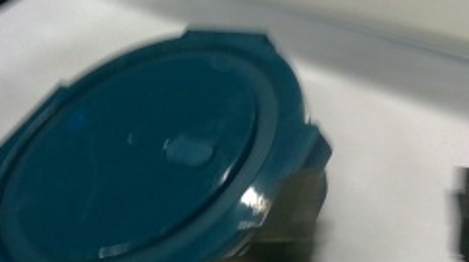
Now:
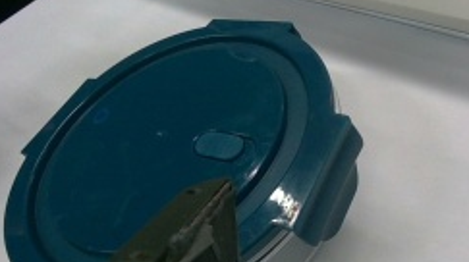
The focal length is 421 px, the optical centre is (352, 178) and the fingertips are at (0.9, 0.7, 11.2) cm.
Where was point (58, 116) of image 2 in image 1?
[29, 120]
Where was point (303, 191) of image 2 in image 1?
[270, 198]
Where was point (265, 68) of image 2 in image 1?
[238, 77]
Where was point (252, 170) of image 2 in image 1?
[221, 176]
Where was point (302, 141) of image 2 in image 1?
[271, 149]
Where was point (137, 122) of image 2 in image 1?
[109, 127]
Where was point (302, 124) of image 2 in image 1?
[271, 132]
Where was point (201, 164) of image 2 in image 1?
[170, 170]
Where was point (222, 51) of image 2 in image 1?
[197, 60]
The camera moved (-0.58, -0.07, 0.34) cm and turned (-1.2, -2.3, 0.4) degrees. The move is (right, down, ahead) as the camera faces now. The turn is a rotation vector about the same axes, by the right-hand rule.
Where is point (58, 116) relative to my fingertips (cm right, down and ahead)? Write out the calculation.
Match in image 1: (29, 120)
Lens distortion: small
Without the rotation = (29, 120) rotated by (1.2, 2.3, -0.4) degrees = (54, 115)
Parallax in x = 54 - 58 = -4 px, too small to triangulate
Depth ~ 20.0 cm
Right of the camera = (x - centre x) * depth / focal length = (58 - 352) * 20.0 / 421 = -14.0 cm
Down from the camera = (y - centre y) * depth / focal length = (116 - 178) * 20.0 / 421 = -2.9 cm
From the fingertips = (right, down, depth) - fingertips = (-14.0, -2.9, 20.0) - (0.9, 0.7, 11.2) = (-14.9, -3.6, 8.8) cm
Between the fingers? no
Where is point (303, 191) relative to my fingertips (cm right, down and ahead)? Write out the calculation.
Match in image 1: (270, 198)
Lens distortion: small, but the point shifts too little to triangulate reliably
Depth ~ 14.3 cm
Right of the camera = (x - centre x) * depth / focal length = (303 - 352) * 14.3 / 421 = -1.7 cm
Down from the camera = (y - centre y) * depth / focal length = (191 - 178) * 14.3 / 421 = 0.4 cm
From the fingertips = (right, down, depth) - fingertips = (-1.7, 0.4, 14.3) - (0.9, 0.7, 11.2) = (-2.6, -0.3, 3.1) cm
Between the fingers? no
